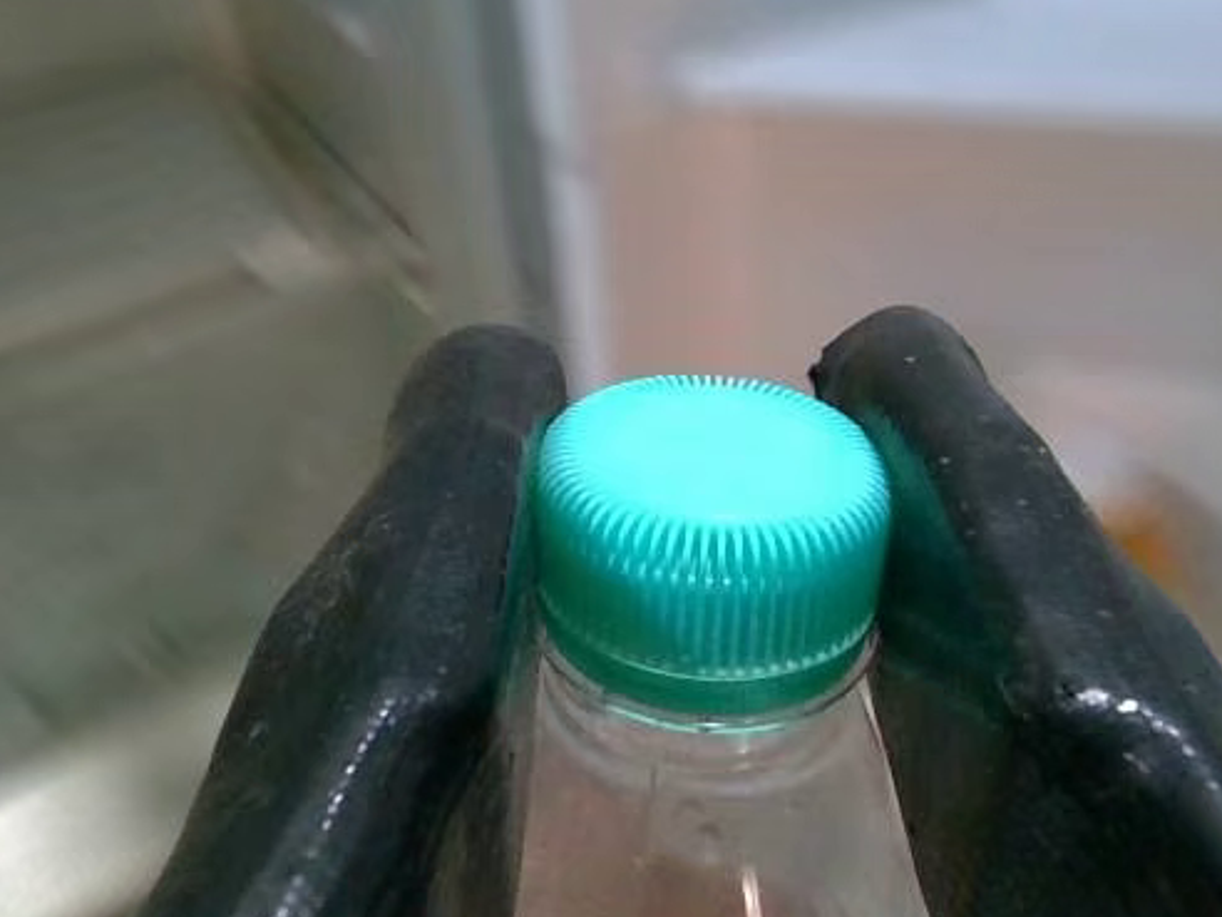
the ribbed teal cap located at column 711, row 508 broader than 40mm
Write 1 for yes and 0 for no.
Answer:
0
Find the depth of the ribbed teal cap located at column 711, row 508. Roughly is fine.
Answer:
Close to 7cm.
